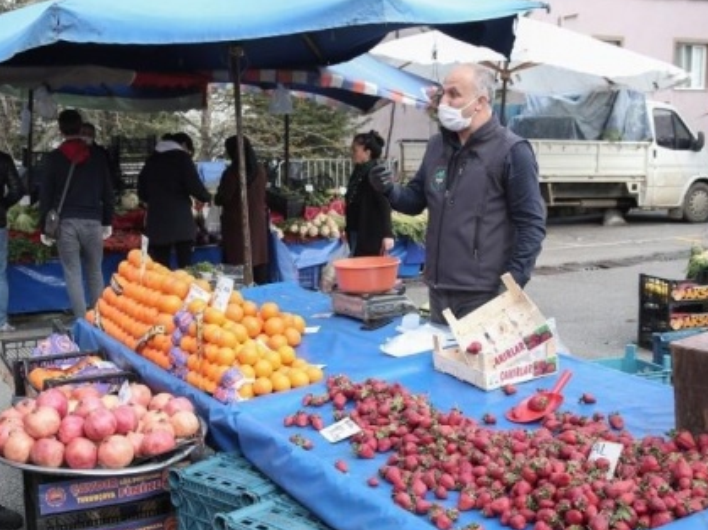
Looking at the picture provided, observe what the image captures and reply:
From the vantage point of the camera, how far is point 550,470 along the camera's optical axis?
269 centimetres

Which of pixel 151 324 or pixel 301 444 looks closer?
pixel 301 444

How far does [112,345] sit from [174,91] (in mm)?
6245

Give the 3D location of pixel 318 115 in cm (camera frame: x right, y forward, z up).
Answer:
(-76, 1846, 317)

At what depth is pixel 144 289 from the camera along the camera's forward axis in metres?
4.91

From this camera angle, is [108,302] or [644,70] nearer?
[108,302]

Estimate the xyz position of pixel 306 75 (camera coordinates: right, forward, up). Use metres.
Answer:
(-0.47, 8.57, 1.87)

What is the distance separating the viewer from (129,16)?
4.54 metres

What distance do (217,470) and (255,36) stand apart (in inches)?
88.0

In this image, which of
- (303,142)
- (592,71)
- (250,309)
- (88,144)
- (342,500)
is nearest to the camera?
(342,500)

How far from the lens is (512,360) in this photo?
3691mm

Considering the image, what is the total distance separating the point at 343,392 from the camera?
351 cm

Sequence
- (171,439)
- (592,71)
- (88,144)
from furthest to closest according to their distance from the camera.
(592,71)
(88,144)
(171,439)

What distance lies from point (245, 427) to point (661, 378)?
2.23 m

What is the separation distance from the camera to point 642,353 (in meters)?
7.28

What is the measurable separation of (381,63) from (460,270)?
6.49 metres

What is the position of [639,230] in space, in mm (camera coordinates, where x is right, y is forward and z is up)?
(5407, 17011, 663)

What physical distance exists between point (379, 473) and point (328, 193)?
8.37 meters

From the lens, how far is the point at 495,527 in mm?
2539

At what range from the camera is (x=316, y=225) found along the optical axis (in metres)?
10.3

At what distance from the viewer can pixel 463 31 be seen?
5766mm

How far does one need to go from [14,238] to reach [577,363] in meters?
6.50
